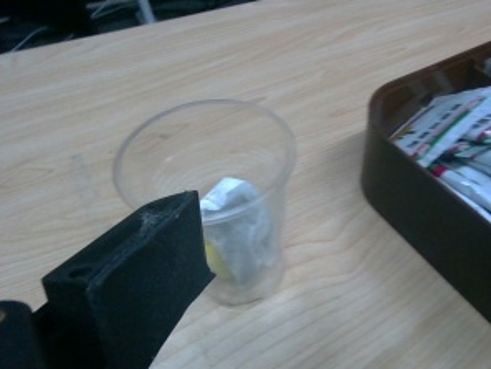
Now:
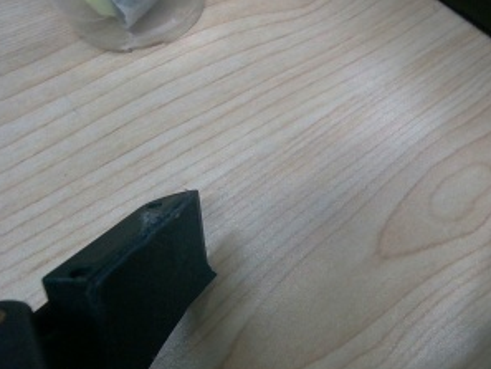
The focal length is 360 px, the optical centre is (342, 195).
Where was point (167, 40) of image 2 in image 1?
[262, 297]
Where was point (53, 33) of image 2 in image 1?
hidden
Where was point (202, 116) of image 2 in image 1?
[287, 363]
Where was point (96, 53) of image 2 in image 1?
[216, 305]
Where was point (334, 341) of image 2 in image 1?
out of view
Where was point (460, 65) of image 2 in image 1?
[451, 327]
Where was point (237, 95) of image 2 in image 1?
[309, 345]
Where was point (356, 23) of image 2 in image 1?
[384, 289]
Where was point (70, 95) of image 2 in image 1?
[200, 340]
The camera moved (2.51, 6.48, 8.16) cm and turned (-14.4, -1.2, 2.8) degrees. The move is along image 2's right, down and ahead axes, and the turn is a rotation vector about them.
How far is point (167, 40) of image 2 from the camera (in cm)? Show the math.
Same point in image 1: (262, 297)
Lens distortion: small
With the camera's turn undone = (262, 297) rotated by (14.4, 1.2, -2.8) degrees = (276, 207)
Disparity in y = 207 − 40 = 167 px
Pixels from centre = 207 − 195 = 12 px
Depth = (focal length × move down − pixels from centre × move ahead) / disparity = (360 × 6.48 − 12 × 8.16) / 167 = (2332.8 − 97.92) / 167 = 2234.88 / 167 = 13.4 cm
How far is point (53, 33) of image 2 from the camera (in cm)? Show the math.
Same point in image 1: hidden, so can't triangulate
Depth ≈ 13.4 cm
